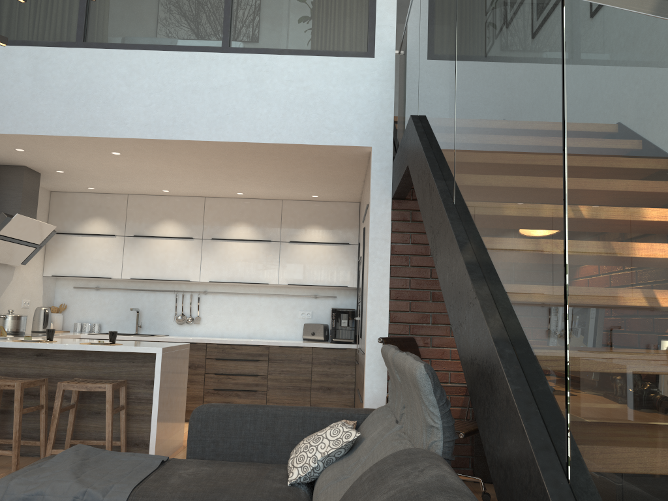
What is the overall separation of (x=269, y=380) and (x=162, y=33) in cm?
341

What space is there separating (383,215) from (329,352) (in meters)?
2.16

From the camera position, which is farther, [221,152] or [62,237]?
[62,237]

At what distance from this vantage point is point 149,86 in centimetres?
442

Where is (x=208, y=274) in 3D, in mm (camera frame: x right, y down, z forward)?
(-1374, 261, 6331)

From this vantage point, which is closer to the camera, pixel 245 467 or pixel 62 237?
pixel 245 467

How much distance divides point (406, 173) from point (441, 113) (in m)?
1.05

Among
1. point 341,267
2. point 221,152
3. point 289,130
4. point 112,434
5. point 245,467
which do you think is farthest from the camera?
point 341,267

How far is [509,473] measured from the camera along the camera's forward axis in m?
1.24

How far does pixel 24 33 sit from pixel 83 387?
2.78m

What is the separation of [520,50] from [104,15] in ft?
13.4

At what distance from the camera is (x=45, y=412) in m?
4.14

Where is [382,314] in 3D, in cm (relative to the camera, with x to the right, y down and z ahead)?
(35, 47, 421)

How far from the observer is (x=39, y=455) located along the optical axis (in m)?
4.31

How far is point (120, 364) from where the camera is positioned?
4389 mm

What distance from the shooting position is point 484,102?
1760 millimetres

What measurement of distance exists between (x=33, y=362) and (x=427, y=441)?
12.3 ft

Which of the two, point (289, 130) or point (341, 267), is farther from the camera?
point (341, 267)

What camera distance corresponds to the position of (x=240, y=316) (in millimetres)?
6592

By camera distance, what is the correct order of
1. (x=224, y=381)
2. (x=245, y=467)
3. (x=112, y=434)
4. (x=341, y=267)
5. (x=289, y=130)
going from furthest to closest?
1. (x=341, y=267)
2. (x=224, y=381)
3. (x=289, y=130)
4. (x=112, y=434)
5. (x=245, y=467)

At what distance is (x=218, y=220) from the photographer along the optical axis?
6401mm

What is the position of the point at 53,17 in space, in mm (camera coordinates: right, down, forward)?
(-2195, -1822, 4532)

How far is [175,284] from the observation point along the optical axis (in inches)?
261
